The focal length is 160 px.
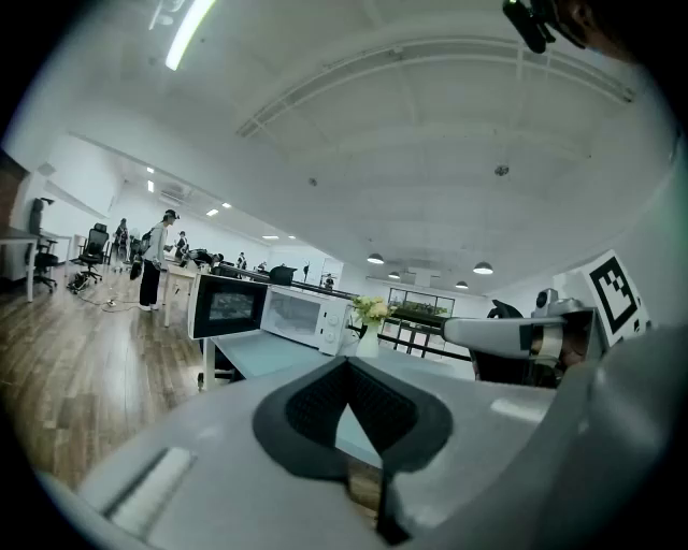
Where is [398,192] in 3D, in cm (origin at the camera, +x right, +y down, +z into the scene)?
(104.8, -166.2, 293.4)

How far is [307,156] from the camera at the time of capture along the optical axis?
241.1 centimetres

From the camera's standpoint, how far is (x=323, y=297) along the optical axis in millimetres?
722

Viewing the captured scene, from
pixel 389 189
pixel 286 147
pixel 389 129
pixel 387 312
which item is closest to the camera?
pixel 387 312

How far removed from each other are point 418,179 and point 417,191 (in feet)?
0.863

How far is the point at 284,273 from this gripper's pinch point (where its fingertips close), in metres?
1.303

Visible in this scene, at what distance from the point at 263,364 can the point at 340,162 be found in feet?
10.365

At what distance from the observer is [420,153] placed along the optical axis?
2091mm

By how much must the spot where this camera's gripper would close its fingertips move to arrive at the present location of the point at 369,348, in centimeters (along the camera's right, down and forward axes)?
(9.4, 25.9, 55.1)

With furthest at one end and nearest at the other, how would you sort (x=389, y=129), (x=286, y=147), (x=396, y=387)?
(x=286, y=147), (x=389, y=129), (x=396, y=387)

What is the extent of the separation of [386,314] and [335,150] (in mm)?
2822

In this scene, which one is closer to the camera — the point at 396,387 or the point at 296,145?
the point at 396,387

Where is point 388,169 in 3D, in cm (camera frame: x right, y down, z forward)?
(76.2, -189.9, 251.8)

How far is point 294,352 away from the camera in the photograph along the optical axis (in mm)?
621

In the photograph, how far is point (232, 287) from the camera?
571mm

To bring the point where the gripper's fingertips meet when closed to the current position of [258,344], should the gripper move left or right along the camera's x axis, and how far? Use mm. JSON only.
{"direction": "left", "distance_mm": 375}

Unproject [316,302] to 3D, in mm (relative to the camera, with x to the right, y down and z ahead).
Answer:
(-130, 118, 720)

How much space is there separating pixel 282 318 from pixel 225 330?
10.57 inches

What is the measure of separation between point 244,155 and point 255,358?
10.260 feet

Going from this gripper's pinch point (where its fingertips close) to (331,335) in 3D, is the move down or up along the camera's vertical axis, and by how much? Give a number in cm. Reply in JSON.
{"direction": "down", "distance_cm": 19.7}

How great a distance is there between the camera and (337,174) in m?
2.823

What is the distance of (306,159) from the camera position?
2471mm

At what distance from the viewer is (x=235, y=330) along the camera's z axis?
60.0 cm

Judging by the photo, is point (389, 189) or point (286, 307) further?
point (389, 189)

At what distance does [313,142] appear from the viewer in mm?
2168

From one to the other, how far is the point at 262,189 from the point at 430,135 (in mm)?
2953

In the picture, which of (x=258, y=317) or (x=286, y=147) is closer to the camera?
(x=258, y=317)
